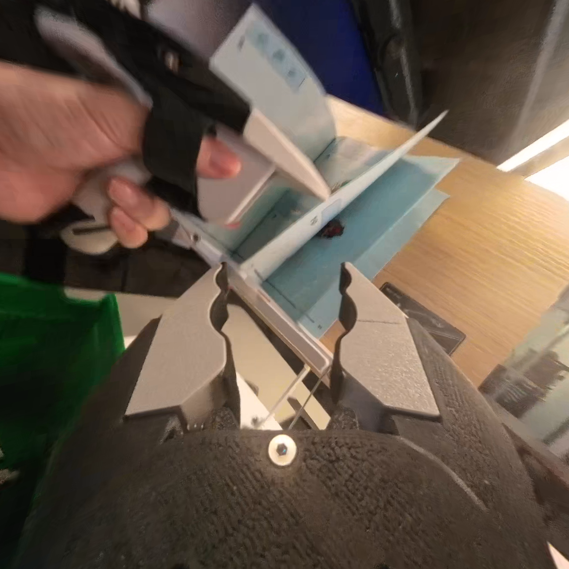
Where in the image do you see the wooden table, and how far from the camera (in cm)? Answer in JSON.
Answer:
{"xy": [477, 246], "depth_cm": 20.1}

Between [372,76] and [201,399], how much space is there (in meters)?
1.783

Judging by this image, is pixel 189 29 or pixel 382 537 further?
pixel 189 29

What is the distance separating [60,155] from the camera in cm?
10.6

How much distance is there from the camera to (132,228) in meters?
0.143

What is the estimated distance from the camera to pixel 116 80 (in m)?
0.106

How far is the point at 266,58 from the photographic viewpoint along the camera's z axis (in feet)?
0.592

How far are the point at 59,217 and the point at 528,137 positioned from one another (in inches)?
131.95

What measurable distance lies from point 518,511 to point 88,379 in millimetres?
233

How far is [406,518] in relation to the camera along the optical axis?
1.62 inches

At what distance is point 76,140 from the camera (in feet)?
0.340

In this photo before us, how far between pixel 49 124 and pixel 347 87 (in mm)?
1591

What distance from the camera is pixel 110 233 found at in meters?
0.147

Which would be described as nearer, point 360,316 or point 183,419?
point 183,419

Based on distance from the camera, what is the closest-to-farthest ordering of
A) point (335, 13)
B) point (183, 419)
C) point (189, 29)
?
point (183, 419)
point (189, 29)
point (335, 13)

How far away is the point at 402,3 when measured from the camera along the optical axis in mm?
1942

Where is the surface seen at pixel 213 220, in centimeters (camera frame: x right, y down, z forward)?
(-4.1, -3.6, 13.6)

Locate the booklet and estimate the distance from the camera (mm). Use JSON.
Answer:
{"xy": [354, 246], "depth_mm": 221}

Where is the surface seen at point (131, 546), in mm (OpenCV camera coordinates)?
(-25, 42, 39)
